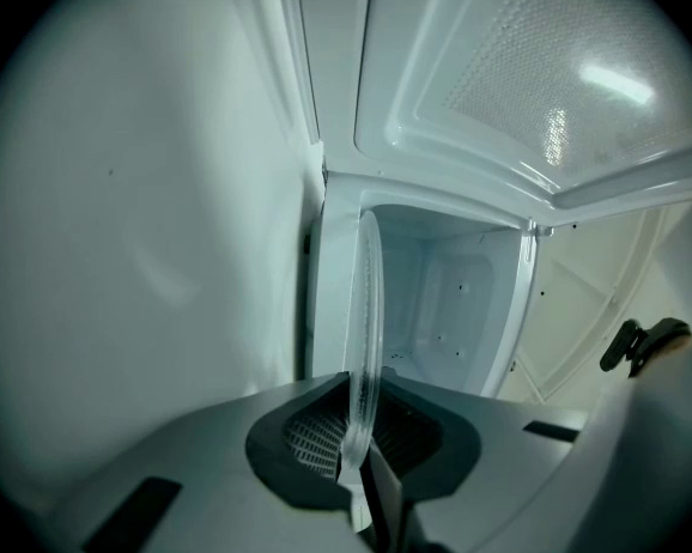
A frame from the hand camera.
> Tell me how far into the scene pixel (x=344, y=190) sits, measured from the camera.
The distance between the lens and pixel (x=344, y=190) is 13.4 cm.
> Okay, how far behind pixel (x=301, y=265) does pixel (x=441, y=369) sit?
Along the viewing axis, pixel (x=441, y=369) lies beyond pixel (x=301, y=265) by 11.2 cm.
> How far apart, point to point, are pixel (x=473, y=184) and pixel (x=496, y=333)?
The real-world distance between pixel (x=473, y=184) and pixel (x=496, y=333) is approximately 16.3 cm.
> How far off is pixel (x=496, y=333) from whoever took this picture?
The distance between the lens and pixel (x=496, y=333) is 16.0 cm.
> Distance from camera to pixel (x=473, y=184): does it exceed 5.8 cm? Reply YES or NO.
YES
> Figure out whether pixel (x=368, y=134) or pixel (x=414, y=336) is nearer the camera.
Comparing pixel (x=414, y=336) and pixel (x=368, y=134), the smaller distance from the camera belongs to pixel (x=368, y=134).
